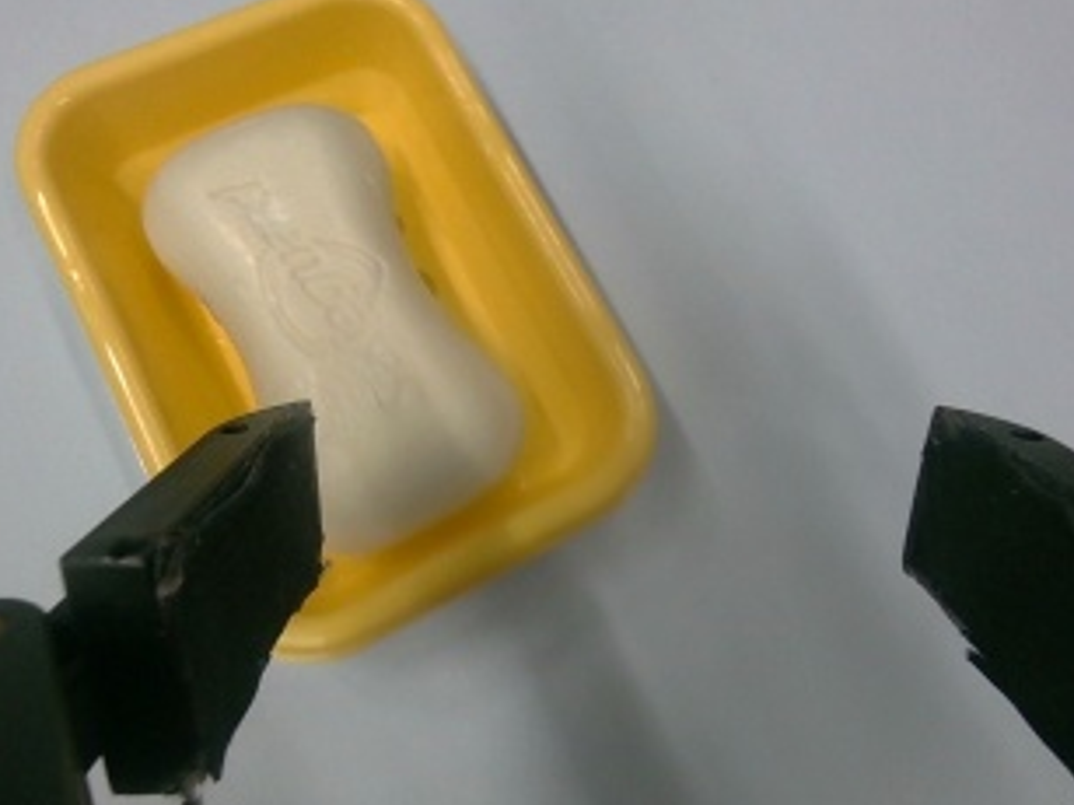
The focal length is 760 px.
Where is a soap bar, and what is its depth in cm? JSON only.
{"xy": [267, 208], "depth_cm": 14.6}
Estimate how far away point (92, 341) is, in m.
0.147
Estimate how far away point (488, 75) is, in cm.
20.6
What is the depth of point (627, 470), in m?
0.149
